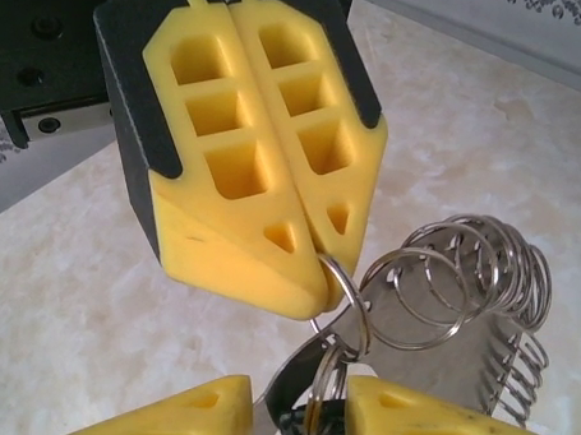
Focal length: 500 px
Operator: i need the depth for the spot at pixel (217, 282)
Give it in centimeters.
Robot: 10.4 centimeters
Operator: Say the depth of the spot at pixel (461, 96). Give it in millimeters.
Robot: 535 millimeters
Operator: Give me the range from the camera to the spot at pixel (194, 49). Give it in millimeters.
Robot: 100 millimeters
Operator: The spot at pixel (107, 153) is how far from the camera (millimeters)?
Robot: 681 millimeters
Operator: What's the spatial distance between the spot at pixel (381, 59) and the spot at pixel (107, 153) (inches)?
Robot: 15.0 inches
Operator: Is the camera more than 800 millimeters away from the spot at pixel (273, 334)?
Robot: no
